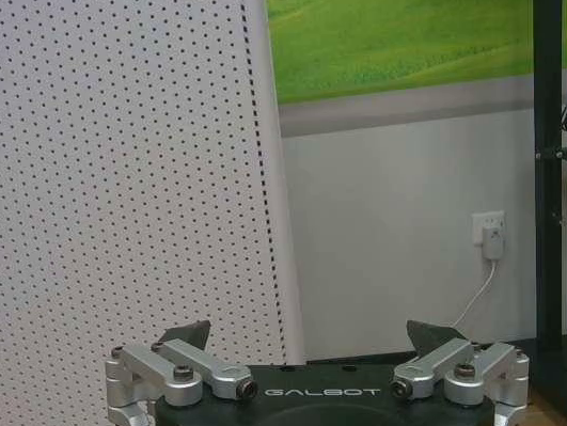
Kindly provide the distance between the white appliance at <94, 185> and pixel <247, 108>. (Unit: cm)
Around 24.5 centimetres.

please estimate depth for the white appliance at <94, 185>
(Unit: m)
Around 0.607 metres.

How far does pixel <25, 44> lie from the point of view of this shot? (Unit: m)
Around 0.586 metres.

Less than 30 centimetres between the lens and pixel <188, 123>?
Nope.

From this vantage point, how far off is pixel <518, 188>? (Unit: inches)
Around 43.6 inches.

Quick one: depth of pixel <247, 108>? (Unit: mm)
Around 590 millimetres.

